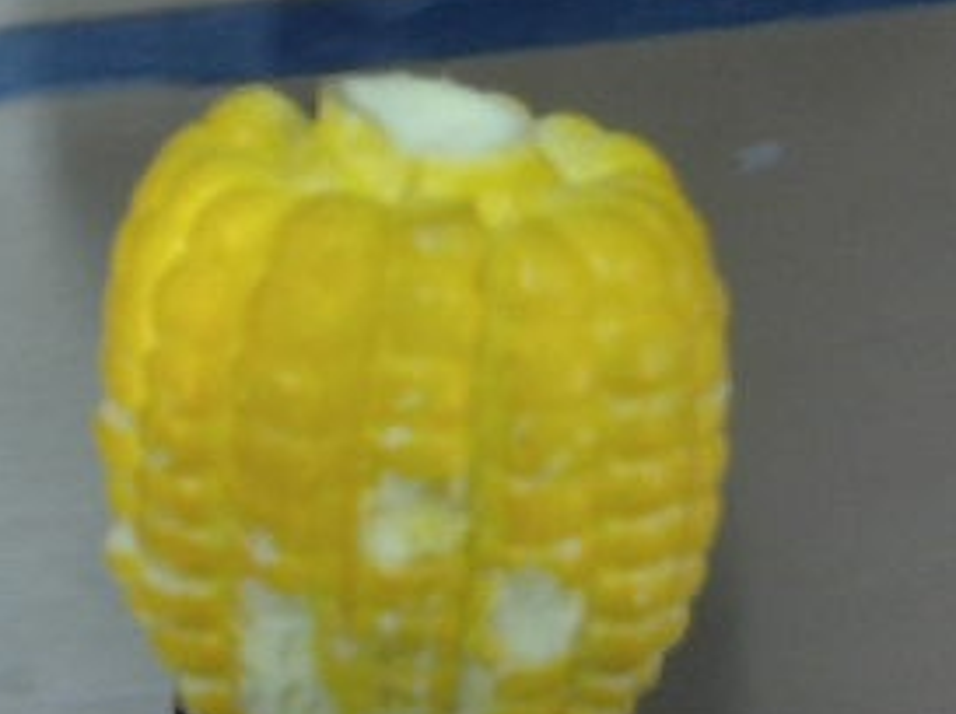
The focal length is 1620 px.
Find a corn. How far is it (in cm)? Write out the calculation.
Pixel: (411, 425)
Edges: (113, 530), (712, 530)
Span in pixels = 712 − 113 = 599 px
Physical span ≈ 4.6 cm
Distance from the camera = focal length × physical span / span in pixels = 1620 × 4.6 / 599 = 12.4 cm
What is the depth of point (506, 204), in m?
0.124
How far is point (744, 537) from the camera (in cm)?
21.7
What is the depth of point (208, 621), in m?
0.123
